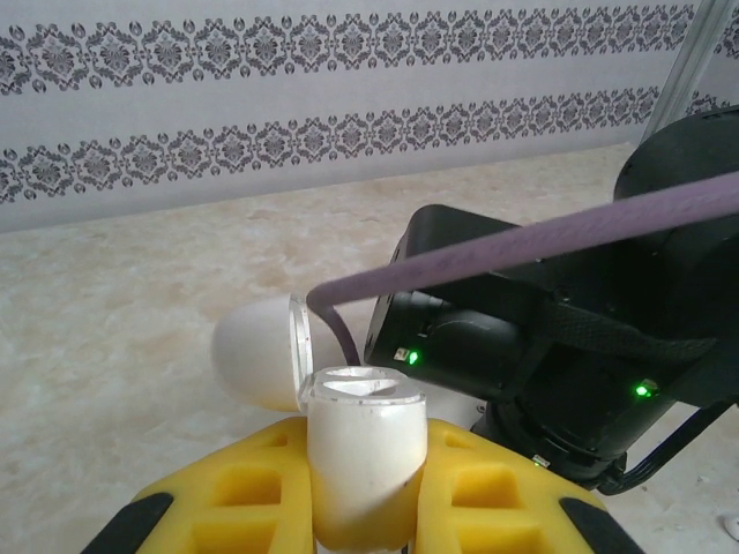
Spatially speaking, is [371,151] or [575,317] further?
[371,151]

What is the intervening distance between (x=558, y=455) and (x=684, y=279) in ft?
0.327

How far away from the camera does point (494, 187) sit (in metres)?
0.735

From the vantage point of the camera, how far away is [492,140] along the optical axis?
0.796 m

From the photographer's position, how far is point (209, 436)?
15.06 inches

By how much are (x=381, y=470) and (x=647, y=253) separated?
12.5 cm

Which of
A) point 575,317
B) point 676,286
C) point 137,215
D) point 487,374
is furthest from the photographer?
point 137,215

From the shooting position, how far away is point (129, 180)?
0.628 m

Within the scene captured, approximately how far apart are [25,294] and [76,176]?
7.13 inches

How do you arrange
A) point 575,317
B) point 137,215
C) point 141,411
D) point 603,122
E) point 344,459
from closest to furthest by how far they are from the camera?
1. point 344,459
2. point 575,317
3. point 141,411
4. point 137,215
5. point 603,122

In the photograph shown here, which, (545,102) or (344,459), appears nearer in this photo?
(344,459)

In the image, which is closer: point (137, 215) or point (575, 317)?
point (575, 317)

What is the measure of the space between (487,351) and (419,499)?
109mm

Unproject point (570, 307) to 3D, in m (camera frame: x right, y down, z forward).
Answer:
(0.068, 0.009, 0.148)

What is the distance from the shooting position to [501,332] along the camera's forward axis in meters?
0.164

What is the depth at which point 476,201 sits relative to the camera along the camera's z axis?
0.700 m

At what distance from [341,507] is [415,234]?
110 mm

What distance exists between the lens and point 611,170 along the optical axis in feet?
2.615

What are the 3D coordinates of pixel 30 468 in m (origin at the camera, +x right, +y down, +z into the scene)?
(-0.263, 0.149, 0.357)

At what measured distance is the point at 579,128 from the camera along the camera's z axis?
846mm

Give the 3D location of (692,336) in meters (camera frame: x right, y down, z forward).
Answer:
(0.098, 0.017, 0.133)

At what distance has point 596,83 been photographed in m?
0.798

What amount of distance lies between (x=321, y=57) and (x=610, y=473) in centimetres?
59.4
